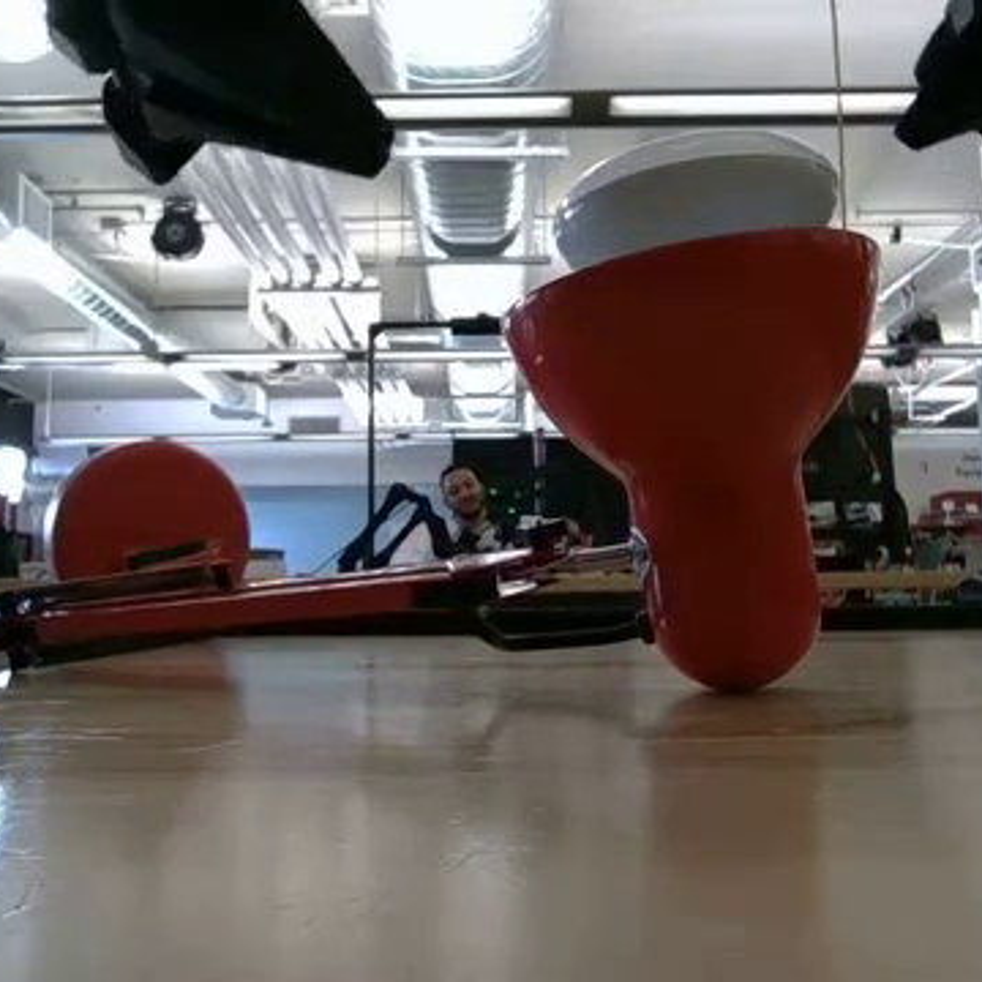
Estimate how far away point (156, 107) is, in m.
0.28
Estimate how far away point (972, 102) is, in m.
0.30
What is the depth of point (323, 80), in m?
0.26
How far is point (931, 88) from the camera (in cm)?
29.4
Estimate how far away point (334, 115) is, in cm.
25.9
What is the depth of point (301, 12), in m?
0.25
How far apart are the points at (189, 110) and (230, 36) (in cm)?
3.5
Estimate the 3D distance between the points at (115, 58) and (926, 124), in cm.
27.1
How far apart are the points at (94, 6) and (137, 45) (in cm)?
4.5
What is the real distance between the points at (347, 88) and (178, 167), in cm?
11.9
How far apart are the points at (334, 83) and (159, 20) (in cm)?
4.8
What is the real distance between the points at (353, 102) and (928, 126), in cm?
20.0
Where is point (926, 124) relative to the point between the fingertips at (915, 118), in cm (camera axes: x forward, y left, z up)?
0.6, -0.7, 0.0
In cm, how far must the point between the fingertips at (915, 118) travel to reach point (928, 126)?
0.9
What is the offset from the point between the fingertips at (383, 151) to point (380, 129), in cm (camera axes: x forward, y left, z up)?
-0.9, 0.0, 0.3
